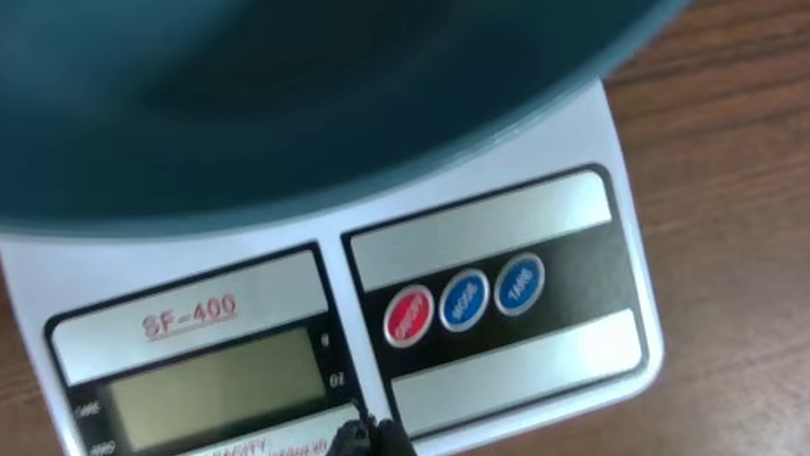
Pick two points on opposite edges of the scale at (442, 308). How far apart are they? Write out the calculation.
True size ≈ 15.2 cm
Edges: (45, 398), (640, 244)
Size in pixels = √((640 - 45)² + (398 - 244)²) = 615 px
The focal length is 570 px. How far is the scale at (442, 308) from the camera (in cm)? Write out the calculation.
Depth = focal length · true size / size in pixels = 570 · 15.2 / 615 = 14.1 cm
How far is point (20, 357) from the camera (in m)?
0.15
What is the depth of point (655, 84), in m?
0.17
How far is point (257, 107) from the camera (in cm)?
11.5
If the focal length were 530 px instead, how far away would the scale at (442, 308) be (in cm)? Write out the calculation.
Depth = focal length · true size / size in pixels = 530 · 15.2 / 615 = 13.1 cm
